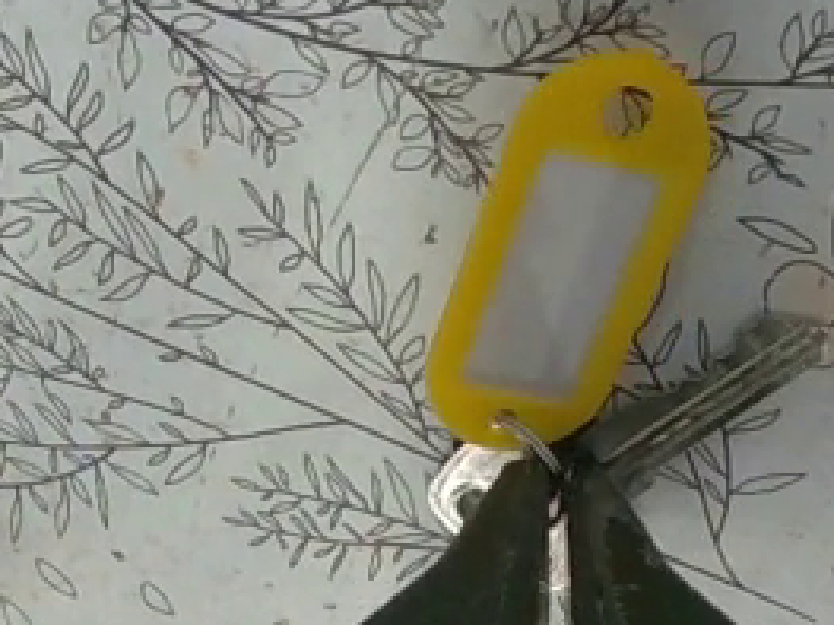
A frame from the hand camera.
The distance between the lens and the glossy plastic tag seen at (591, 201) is 132 mm.
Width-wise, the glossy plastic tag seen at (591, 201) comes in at 20 mm.
